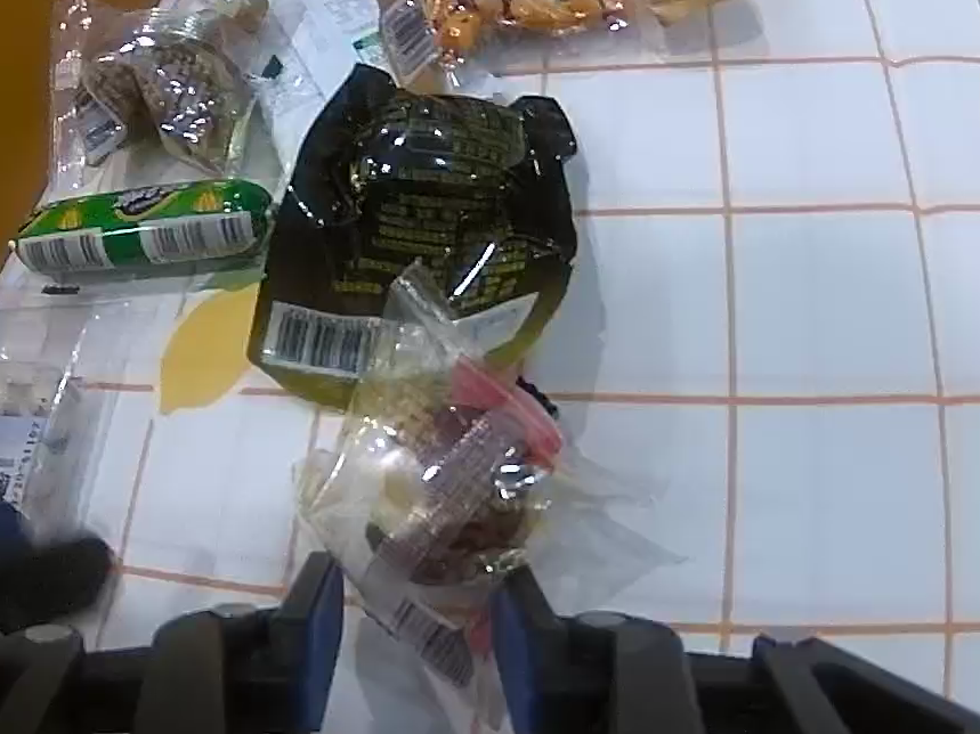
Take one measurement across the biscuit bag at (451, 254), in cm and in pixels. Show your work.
Real size ≈ 7.0 cm
Edge pixels: (275, 218), (568, 278)
Apparent size = √((568 − 275)² + (278 − 218)²) = 299 px
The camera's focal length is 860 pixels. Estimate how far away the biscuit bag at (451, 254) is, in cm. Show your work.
Distance from the camera = focal length × real size / apparent size = 860 × 7.0 / 299 = 20.1 cm
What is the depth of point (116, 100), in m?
0.229
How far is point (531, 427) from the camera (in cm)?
13.9
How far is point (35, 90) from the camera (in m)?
0.258
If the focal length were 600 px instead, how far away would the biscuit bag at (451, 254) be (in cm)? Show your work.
Distance from the camera = focal length × real size / apparent size = 600 × 7.0 / 299 = 14.0 cm
